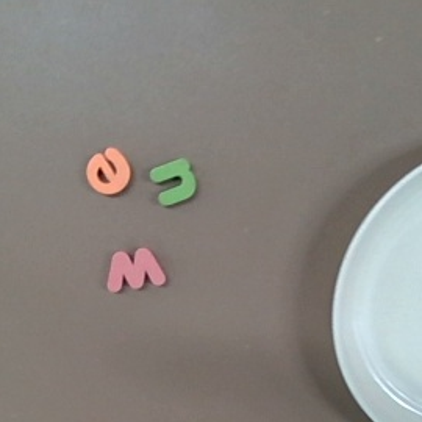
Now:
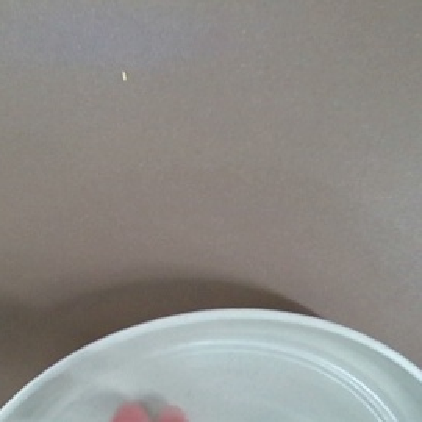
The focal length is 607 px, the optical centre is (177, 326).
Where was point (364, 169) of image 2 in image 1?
out of view
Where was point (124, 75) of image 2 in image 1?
[378, 39]
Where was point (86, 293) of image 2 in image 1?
[379, 165]
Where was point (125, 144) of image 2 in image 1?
[386, 75]
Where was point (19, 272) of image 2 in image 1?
[340, 163]
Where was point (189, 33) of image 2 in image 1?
[409, 5]
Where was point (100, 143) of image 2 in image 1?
[372, 78]
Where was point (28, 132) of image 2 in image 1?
[333, 84]
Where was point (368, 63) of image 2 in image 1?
out of view
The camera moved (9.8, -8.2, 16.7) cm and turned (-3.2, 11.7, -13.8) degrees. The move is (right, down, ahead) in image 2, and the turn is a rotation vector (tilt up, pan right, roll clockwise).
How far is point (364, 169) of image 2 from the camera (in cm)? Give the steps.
Same point in image 1: out of view, so can't triangulate
Depth ≈ 20.0 cm
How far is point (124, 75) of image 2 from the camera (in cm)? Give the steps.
Same point in image 1: (378, 39)
Lens distortion: small
Without the rotation = (378, 39) rotated by (3.2, -11.7, 13.8) degrees = (315, 55)
Disparity in x = 315 − 124 = 191 px
Pixels from centre = 315 − 177 = 138 px
Depth = (focal length × move right − pixels from centre × move ahead) ÷ disparity = (607 × 9.8 − 138 × 16.7) ÷ 191 = (5948.6 − 2304.6) ÷ 191 = 3644 ÷ 191 = 19.1 cm
